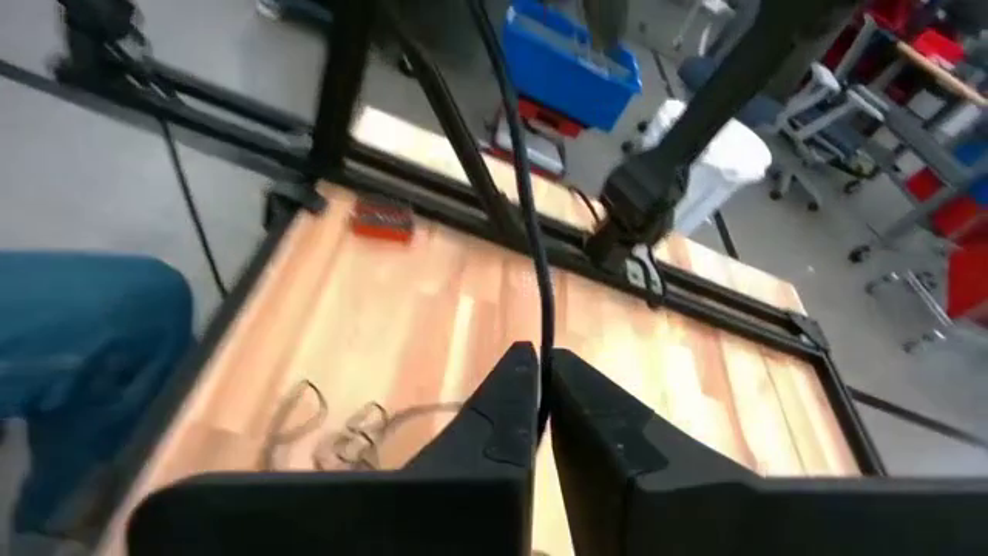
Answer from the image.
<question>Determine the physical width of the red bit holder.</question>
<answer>64 mm.</answer>
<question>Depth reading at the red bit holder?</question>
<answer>544 mm.</answer>
